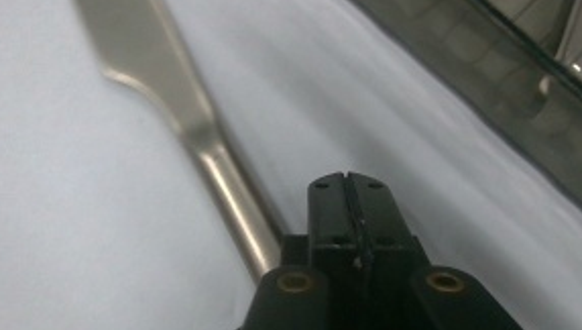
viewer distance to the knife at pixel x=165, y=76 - 12.1 cm.
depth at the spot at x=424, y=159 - 11.8 cm.
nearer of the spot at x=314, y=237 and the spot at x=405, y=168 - The spot at x=314, y=237.
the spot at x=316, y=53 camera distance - 12.6 cm.
